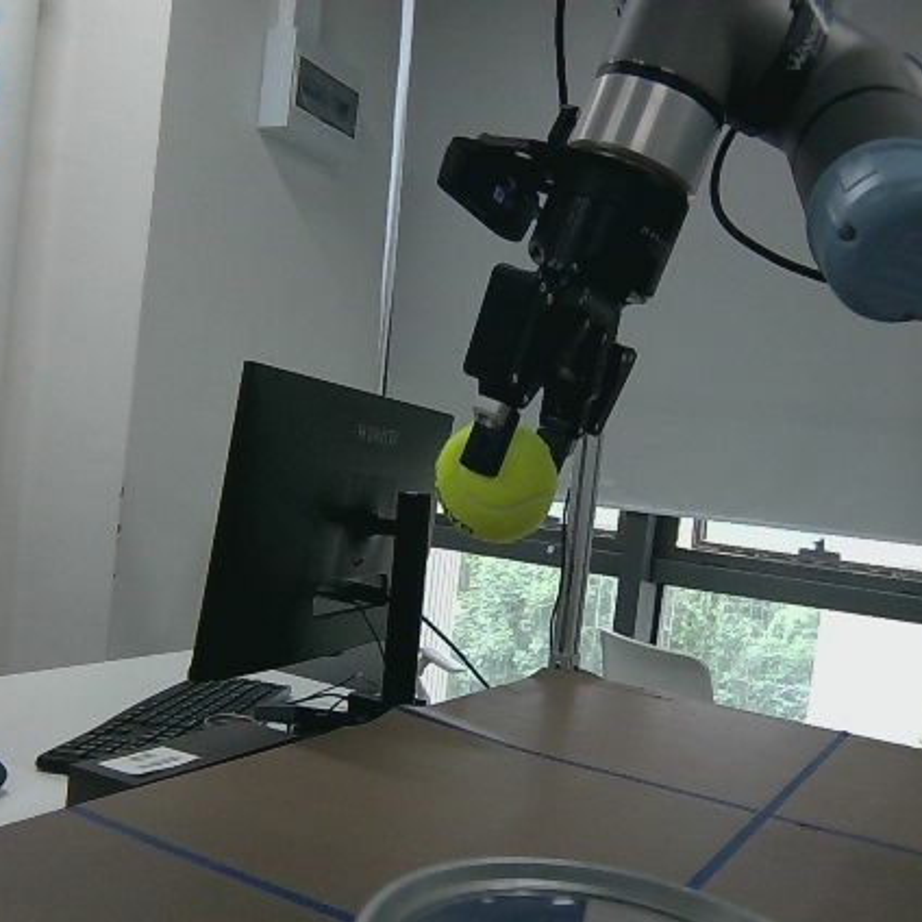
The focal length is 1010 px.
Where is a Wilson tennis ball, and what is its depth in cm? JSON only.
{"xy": [503, 509], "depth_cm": 51.6}
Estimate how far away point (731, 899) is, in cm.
69.1
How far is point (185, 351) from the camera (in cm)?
221.1
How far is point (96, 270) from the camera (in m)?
2.122
